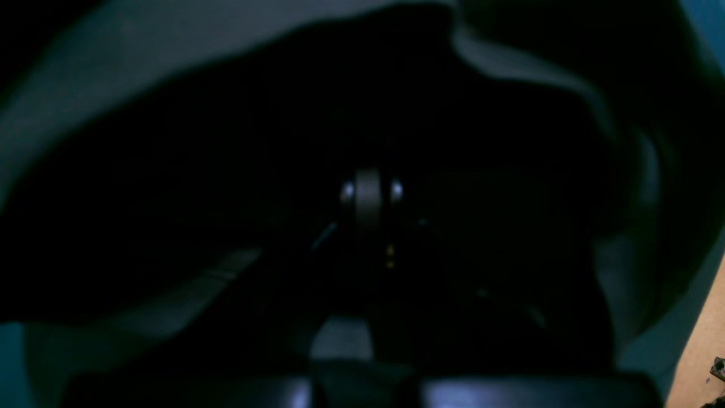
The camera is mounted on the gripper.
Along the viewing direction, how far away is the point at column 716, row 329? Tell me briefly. Depth: 5.1 inches.
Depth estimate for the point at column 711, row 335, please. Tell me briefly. Roughly 5.1 inches from the viewpoint.
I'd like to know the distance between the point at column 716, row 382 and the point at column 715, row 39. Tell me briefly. Looks like 5.8 inches.
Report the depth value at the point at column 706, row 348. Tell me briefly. 5.1 inches from the camera.
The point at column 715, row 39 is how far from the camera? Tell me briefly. Depth: 5.0 inches.
